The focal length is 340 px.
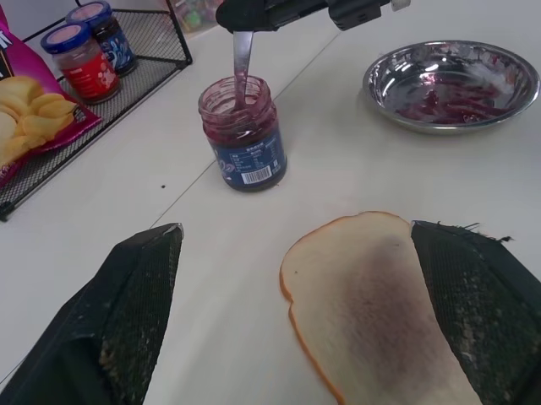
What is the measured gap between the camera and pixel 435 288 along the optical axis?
0.088 meters

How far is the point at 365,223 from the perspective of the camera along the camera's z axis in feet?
0.735

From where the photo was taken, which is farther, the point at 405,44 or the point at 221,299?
the point at 405,44

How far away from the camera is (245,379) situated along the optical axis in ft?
0.613

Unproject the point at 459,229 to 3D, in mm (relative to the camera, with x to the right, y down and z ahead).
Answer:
(48, 6, 84)

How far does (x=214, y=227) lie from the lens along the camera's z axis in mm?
263

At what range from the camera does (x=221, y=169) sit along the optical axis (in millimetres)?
266

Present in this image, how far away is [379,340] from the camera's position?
0.176m

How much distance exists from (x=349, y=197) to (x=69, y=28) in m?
0.383

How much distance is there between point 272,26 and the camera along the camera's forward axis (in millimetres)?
214

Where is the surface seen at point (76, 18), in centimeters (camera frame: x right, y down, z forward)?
(-23.9, -23.1, 40.8)

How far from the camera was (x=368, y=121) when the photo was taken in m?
0.310

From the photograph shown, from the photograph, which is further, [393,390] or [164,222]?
[164,222]

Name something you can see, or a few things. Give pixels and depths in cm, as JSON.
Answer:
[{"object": "spoon", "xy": [242, 63], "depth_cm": 23.4}]

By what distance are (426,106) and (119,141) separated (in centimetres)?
31.4

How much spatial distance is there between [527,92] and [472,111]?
0.039 metres

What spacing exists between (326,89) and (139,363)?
337mm

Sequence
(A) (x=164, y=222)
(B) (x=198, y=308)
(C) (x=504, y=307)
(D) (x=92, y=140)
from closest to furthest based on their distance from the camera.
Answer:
(C) (x=504, y=307), (B) (x=198, y=308), (A) (x=164, y=222), (D) (x=92, y=140)
